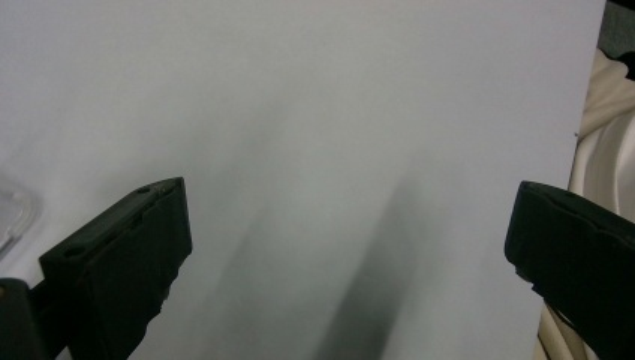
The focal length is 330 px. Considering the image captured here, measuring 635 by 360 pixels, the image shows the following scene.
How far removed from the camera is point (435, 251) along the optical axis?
5.44 inches

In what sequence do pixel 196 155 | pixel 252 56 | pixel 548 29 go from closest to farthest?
pixel 196 155 < pixel 252 56 < pixel 548 29

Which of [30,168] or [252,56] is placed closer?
[30,168]

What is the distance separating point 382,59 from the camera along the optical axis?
169mm

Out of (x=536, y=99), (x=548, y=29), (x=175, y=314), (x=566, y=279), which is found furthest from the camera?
(x=548, y=29)

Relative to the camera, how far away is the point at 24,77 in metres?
0.133

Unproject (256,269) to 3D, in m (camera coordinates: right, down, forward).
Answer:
(-0.023, 0.034, 0.123)

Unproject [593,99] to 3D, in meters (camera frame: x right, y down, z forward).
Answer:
(0.217, -0.063, 0.253)

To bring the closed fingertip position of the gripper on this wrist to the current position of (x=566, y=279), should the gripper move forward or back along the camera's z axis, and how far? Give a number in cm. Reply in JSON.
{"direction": "back", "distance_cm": 4.1}

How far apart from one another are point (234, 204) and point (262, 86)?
0.058 metres

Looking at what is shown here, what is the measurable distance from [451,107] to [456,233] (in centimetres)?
6.6

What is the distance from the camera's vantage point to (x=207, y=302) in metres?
0.116

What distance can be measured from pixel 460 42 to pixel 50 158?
0.673ft

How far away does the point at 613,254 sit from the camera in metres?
0.062

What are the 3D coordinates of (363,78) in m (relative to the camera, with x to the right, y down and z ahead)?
(0.023, -0.051, 0.163)

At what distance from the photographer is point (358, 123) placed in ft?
0.502

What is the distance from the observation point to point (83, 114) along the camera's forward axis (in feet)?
0.431

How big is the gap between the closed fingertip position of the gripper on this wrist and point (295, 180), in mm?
32

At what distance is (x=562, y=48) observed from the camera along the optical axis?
0.643 ft

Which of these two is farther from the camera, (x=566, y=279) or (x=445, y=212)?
(x=445, y=212)

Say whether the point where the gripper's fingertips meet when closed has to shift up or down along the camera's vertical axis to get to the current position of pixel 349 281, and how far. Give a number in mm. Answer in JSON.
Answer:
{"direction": "down", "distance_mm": 32}

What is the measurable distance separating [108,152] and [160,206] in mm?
72

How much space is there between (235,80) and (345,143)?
2.29 inches

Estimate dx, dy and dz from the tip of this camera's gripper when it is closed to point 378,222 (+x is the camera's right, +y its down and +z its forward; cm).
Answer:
(1.6, 1.0, 2.4)

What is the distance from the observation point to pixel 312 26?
169mm

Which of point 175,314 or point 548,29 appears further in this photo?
point 548,29
